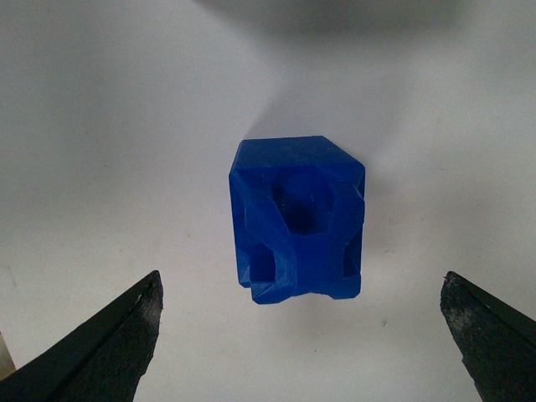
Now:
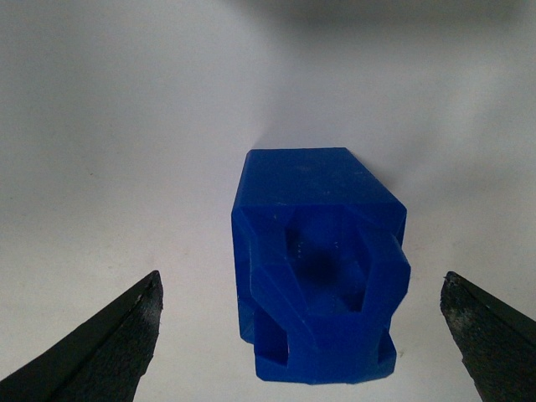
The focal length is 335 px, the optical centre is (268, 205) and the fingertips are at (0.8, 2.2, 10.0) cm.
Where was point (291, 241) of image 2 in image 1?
[277, 195]
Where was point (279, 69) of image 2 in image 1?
[264, 72]
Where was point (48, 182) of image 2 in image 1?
[68, 174]
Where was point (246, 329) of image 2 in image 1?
[244, 274]
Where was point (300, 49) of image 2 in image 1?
[281, 55]
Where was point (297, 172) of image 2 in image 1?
[281, 150]
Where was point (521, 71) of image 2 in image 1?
[464, 67]
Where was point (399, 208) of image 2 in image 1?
[359, 166]
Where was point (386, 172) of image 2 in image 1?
[358, 155]
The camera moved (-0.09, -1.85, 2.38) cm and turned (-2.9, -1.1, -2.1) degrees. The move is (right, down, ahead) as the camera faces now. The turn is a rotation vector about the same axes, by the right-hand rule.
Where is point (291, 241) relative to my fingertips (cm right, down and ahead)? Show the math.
In image 1: (277, 195)
Lens distortion: small
Without the rotation = (277, 195) rotated by (2.9, 1.1, 2.1) degrees = (284, 178)
Shift in y = 178 − 241 = -63 px
Pixels from centre = 178 − 205 = -27 px
Depth = (focal length × move down − pixels from centre × move ahead) ÷ shift = (335 × (-1.85) − (-27) × 2.38) ÷ (-63) = (-619.75 − (-64.26)) ÷ (-63) = -555.49 ÷ (-63) = 8.8 cm
Right of the camera = (x − centre x) × depth ÷ focal length = (291 − 268) × 8.8 ÷ 335 = 0.6 cm
Down from the camera = (y − centre y) × depth ÷ focal length = (241 − 205) × 8.8 ÷ 335 = 0.9 cm
From the fingertips = (right, down, depth) − fingertips = (0.6, 0.9, 8.8) − (0.8, 2.2, 10.0) = (-0.2, -1.3, -1.2) cm
Between the fingers? maybe
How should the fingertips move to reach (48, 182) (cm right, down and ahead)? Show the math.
In image 1: (68, 174)
Lens distortion: small
Without the rotation = (68, 174) rotated by (2.9, 1.1, 2.1) degrees = (77, 150)
Shift in y = 150 − 182 = -32 px
Pixels from centre = 150 − 205 = -55 px
Depth = (focal length × move down − pixels from centre × move ahead) ÷ shift = (335 × (-1.85) − (-55) × 2.38) ÷ (-32) = (-619.75 − (-130.9)) ÷ (-32) = -488.85 ÷ (-32) = 15.3 cm
Right of the camera ≈ -10.2 cm
Down from the camera ≈ -1.0 cm
From the fingertips = (right, down, depth) − fingertips = (-10.2, -1.0, 15.3) − (0.8, 2.2, 10.0) = (-11.0, -3.2, 5.3) cm
Between the fingers? no
